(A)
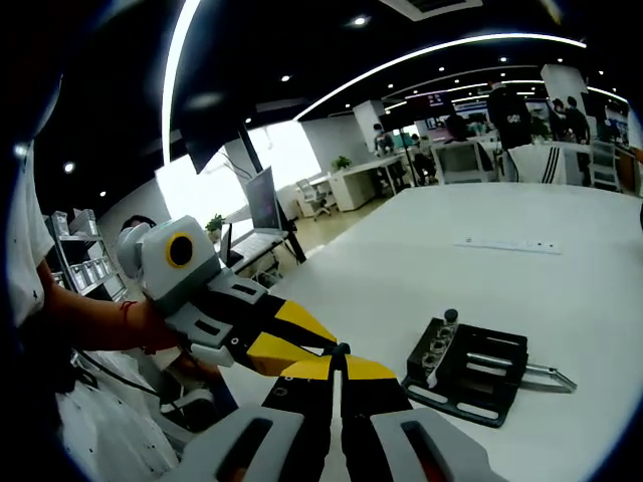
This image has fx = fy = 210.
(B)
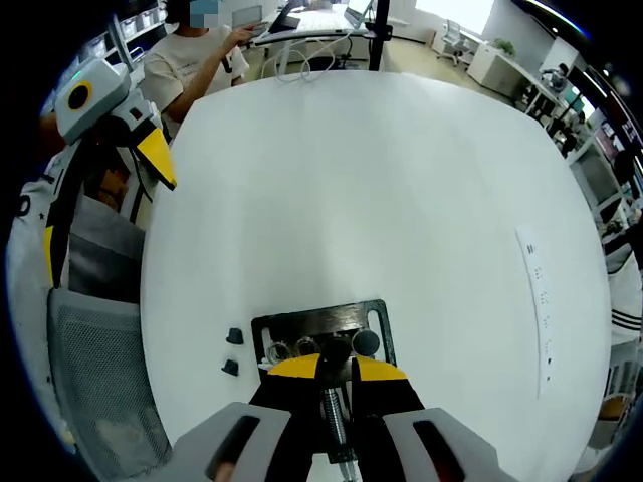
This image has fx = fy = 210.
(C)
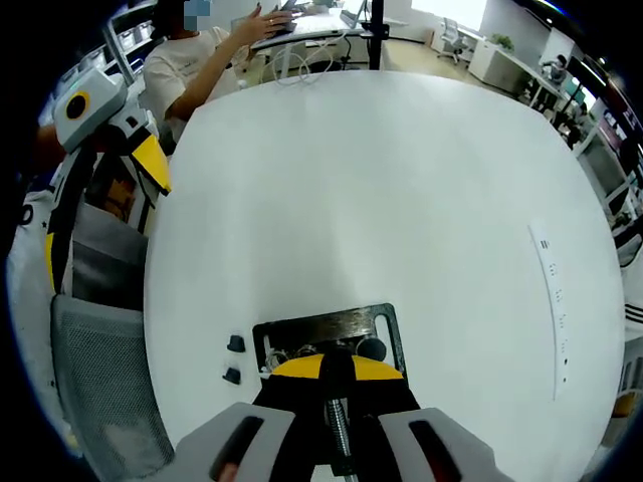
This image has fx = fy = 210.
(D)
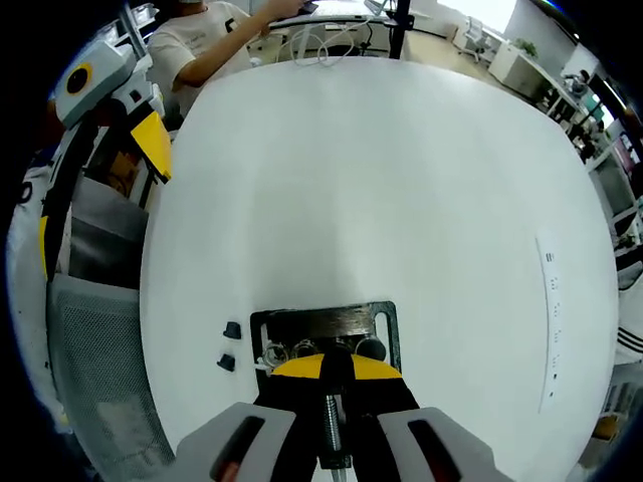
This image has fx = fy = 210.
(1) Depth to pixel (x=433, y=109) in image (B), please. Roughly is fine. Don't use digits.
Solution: one foot
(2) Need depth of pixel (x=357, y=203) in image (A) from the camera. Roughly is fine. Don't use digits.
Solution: thirteen feet
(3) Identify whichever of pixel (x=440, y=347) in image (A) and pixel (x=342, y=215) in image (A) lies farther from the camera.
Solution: pixel (x=342, y=215) in image (A)
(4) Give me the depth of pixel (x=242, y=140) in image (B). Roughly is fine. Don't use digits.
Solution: one foot
